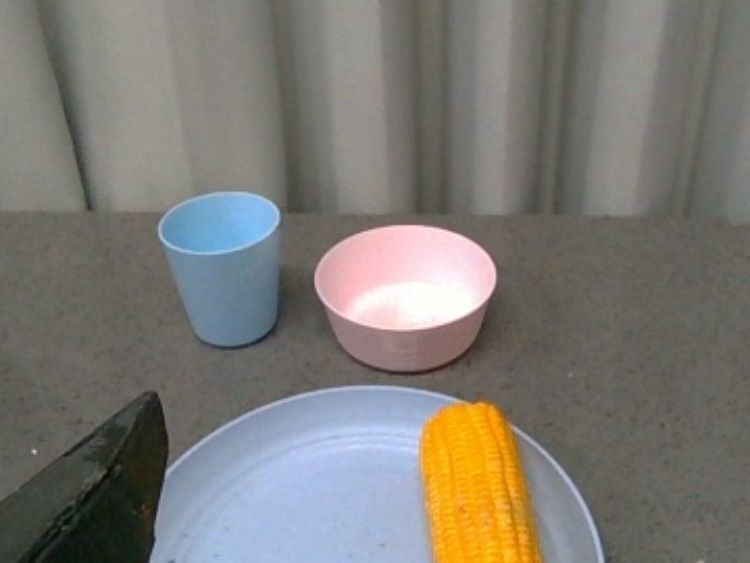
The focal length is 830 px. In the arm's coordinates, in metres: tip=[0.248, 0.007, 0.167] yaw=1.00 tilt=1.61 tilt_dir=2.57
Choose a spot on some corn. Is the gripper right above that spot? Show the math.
Corn: pixel (480, 509)
Where the gripper would land: below the image
Gap right in the image ~ 0.012 m
Gap up in the image ~ 0.189 m
Image right, in the arm's axes = (cos(yaw), sin(yaw)) = (cos(1.00), sin(1.00)) = (0.540, 0.841)
Image up, in the arm's axes = (-sin(yaw), cos(yaw)) = (-0.841, 0.540)
Move = gap right * image right + gap up * image up = 0.012 * (0.540, 0.841) + 0.189 * (-0.841, 0.540) = (-0.152, 0.112) m
Target = tip + move = (0.248, 0.007) + (-0.152, 0.112) = (0.096, 0.119) m
Distance to move = sqrt((-0.152)**2 + 0.112**2) = 0.189 m
Lined up (within 0.02 m)? 0.189 >= 0.02, so no
